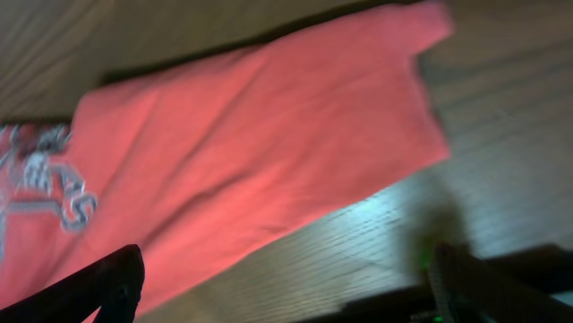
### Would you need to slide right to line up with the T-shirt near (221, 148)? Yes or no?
No.

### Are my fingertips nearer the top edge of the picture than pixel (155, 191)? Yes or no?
No.

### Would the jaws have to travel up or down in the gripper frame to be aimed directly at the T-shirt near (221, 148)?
Go down.

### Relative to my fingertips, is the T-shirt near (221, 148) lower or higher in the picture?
The T-shirt near (221, 148) is higher in the picture.

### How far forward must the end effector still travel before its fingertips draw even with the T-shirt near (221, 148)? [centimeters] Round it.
18 cm in the pointing direction.

